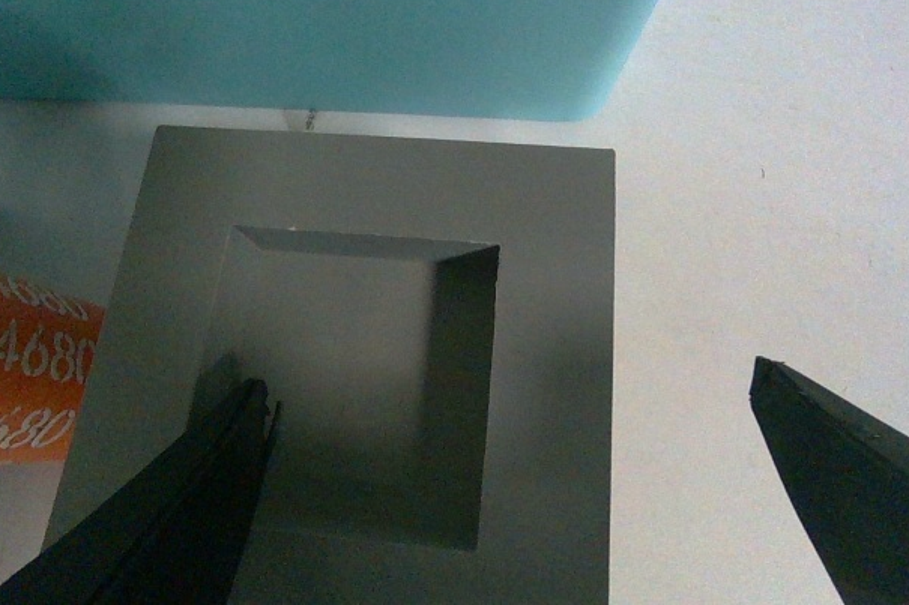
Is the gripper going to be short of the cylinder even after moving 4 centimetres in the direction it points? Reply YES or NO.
NO.
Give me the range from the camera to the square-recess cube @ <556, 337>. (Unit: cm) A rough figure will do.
About 10 centimetres.
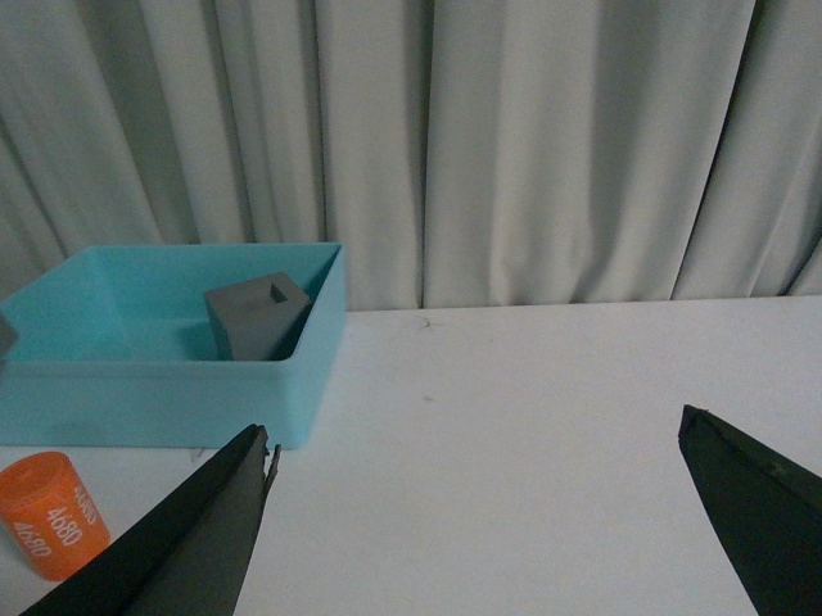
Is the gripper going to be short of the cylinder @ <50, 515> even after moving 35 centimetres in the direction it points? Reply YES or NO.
NO.
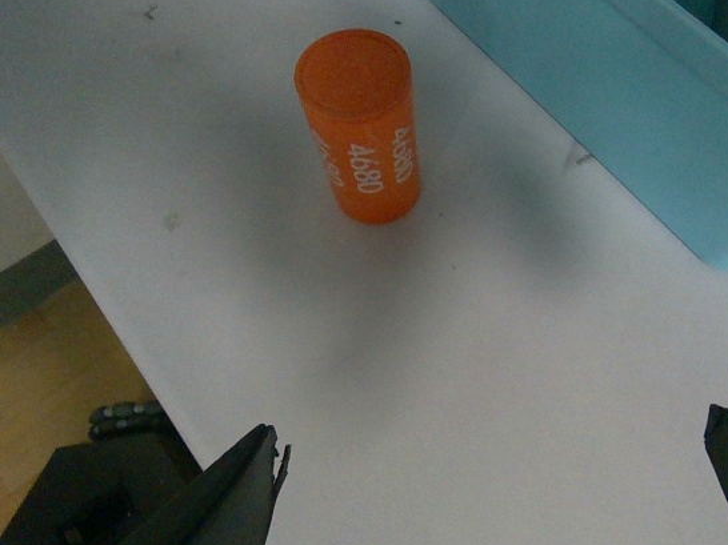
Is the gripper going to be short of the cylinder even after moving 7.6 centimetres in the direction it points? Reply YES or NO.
YES.
